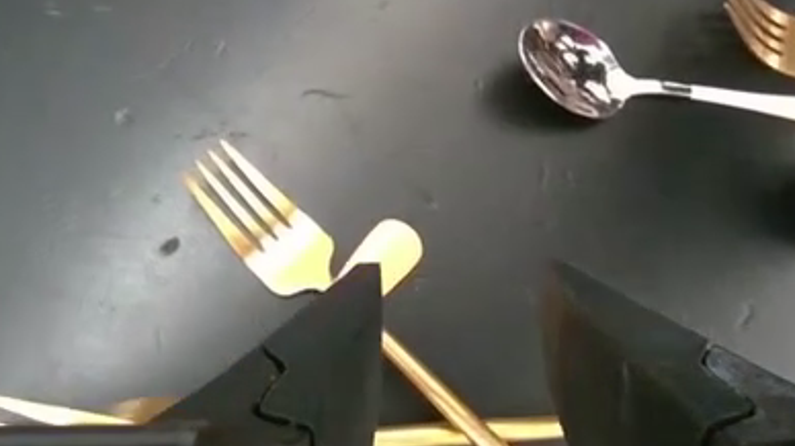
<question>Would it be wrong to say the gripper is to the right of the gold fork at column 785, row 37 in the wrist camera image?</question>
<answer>Yes.</answer>
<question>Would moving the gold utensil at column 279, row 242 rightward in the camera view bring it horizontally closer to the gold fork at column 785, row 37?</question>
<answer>Yes.</answer>
